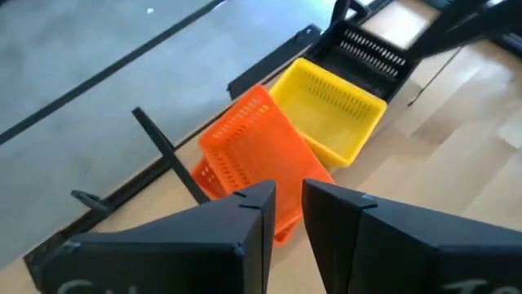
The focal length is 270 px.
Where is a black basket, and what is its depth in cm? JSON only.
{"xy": [361, 57], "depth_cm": 48.8}
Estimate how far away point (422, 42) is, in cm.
18.1
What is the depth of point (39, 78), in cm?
159.1
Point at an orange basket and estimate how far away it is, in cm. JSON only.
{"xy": [256, 150], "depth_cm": 37.4}
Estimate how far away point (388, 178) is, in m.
0.453
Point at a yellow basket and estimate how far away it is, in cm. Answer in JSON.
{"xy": [334, 113], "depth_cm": 44.1}
